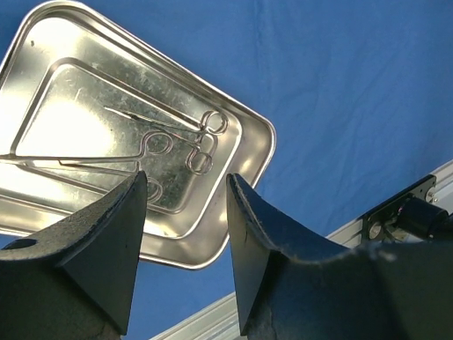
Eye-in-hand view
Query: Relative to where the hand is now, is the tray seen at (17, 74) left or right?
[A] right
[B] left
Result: B
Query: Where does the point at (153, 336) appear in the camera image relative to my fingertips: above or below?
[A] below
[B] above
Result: A
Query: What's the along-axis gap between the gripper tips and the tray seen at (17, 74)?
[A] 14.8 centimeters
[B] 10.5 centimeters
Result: B
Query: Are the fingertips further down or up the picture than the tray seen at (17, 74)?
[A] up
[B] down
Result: B
